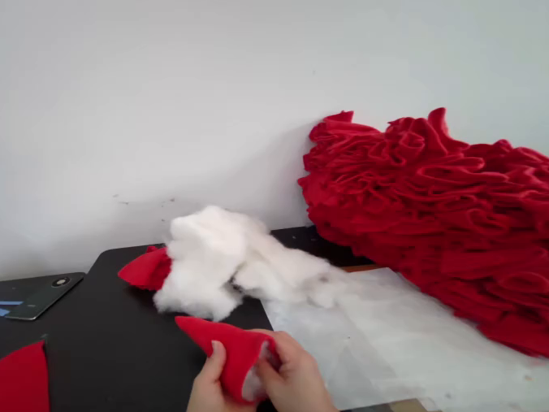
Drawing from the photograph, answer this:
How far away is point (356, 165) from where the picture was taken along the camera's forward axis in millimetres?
520

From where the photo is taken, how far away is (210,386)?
0.738 ft

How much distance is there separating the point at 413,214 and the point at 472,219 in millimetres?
67

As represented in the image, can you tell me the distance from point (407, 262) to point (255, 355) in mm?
360

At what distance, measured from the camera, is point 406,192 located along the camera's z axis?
0.441m

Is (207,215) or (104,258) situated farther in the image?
(104,258)

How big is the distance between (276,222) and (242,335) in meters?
0.500

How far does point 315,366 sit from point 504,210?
0.349 meters

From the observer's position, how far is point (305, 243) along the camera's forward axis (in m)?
0.701

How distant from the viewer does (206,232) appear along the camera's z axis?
1.340 feet

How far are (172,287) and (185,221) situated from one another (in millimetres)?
156

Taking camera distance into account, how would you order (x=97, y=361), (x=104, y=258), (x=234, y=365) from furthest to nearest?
1. (x=104, y=258)
2. (x=97, y=361)
3. (x=234, y=365)

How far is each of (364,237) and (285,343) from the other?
352 millimetres

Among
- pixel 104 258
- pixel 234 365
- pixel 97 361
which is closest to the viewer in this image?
pixel 234 365

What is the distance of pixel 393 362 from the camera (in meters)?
0.355

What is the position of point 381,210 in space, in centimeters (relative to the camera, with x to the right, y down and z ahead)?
(16.7, 1.3, 47.6)

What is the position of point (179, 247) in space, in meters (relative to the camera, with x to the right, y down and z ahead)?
(-0.161, 0.094, 0.413)

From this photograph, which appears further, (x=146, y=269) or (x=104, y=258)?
(x=104, y=258)

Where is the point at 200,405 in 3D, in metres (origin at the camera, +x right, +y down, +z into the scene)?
(-0.068, 0.260, 0.215)

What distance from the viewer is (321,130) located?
64.1 cm

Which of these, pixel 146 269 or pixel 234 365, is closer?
pixel 234 365

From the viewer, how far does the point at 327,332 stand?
15.71 inches

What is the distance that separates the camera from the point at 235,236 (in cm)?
42.6
